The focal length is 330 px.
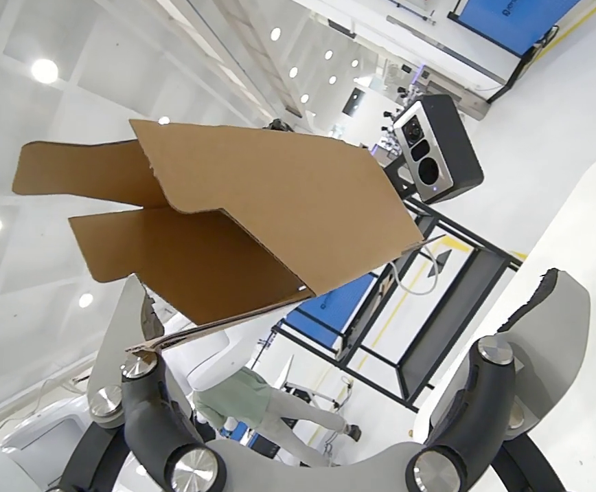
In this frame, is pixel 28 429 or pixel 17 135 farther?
pixel 17 135

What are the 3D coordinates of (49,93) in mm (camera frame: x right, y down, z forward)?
(-2266, -1372, 3112)

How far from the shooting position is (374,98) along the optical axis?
17.019ft

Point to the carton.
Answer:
(240, 219)

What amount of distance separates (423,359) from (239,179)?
1.532 m

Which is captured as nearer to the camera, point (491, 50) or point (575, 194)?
point (575, 194)

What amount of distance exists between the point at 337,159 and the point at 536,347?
5.15 inches

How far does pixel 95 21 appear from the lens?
314.2 cm

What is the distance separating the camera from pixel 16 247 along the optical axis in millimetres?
3498

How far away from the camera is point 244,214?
12.0 centimetres

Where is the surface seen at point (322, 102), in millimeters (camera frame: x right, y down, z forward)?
(315, -2383, 5620)

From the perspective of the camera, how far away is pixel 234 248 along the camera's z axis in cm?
17.7

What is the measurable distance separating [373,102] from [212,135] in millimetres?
5647

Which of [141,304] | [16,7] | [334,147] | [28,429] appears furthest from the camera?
[16,7]

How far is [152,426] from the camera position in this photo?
0.071 m

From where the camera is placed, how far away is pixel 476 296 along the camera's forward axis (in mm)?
1285

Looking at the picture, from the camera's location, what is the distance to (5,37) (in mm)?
2601

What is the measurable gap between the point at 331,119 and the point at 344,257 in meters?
5.922
